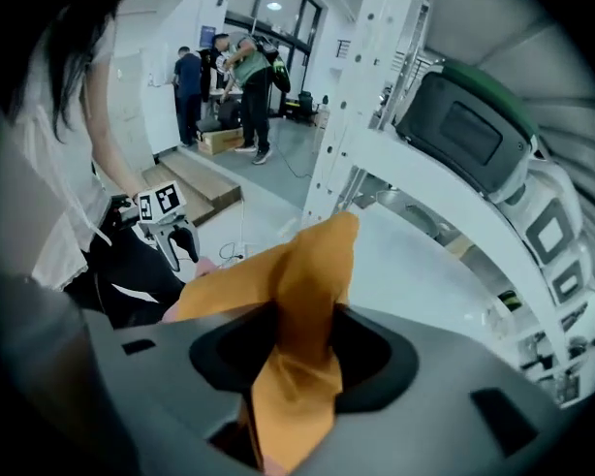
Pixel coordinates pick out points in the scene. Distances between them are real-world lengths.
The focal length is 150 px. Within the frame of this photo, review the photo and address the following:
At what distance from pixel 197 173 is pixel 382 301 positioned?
7.205 feet

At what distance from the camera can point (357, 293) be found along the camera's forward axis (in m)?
0.407

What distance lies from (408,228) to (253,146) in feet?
6.609

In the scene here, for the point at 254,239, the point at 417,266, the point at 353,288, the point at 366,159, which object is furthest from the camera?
the point at 254,239

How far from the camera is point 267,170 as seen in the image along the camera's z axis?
1.579 m

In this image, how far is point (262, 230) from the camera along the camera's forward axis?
1.294 metres

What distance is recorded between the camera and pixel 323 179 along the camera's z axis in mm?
211

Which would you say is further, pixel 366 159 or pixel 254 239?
pixel 254 239

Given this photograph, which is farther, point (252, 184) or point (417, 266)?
point (252, 184)

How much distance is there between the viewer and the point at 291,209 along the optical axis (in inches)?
50.09

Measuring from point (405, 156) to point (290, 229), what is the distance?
1.149 metres

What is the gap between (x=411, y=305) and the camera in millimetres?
406

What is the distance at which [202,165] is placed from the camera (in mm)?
1690

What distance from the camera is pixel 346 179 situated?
0.190 m

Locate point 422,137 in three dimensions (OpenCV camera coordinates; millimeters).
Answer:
(252, -205, 201)

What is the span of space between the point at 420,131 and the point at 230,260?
4.138 feet

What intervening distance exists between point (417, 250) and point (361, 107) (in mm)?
722

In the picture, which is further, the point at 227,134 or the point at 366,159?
the point at 227,134

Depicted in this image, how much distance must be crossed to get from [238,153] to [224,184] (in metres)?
0.646

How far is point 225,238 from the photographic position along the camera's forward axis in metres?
1.232

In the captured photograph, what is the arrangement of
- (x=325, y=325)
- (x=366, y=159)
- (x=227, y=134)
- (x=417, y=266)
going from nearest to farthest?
(x=325, y=325) < (x=366, y=159) < (x=417, y=266) < (x=227, y=134)

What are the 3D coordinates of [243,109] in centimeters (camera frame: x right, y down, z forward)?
(-66.8, -154.7, 136.2)

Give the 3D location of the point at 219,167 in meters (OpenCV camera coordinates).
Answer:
(-0.942, -0.840, 1.538)
